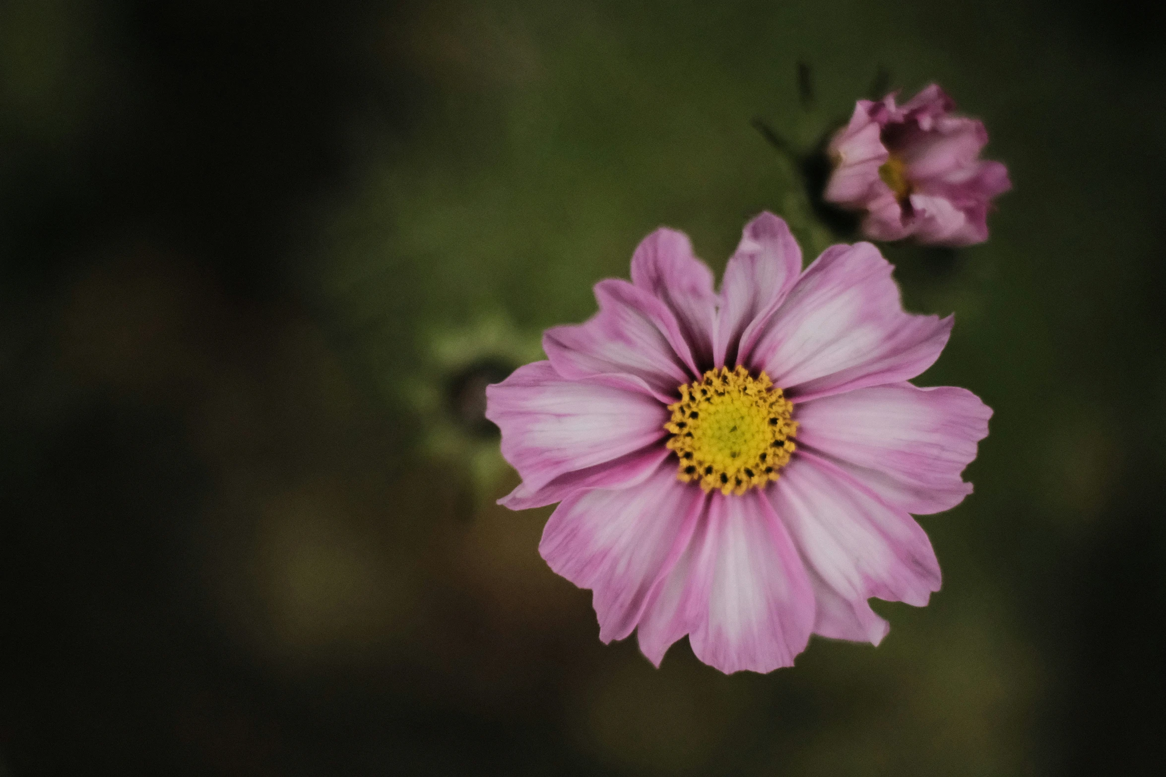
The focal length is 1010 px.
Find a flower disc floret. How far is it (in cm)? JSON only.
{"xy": [731, 431], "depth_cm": 14.1}
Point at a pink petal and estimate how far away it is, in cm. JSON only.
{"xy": [847, 328], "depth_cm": 13.2}
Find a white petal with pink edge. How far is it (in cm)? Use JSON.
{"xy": [899, 441], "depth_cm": 13.6}
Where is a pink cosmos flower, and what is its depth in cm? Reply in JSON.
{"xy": [742, 448], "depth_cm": 14.1}
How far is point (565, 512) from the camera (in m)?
0.134
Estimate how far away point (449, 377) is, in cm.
19.4
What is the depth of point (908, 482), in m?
0.138
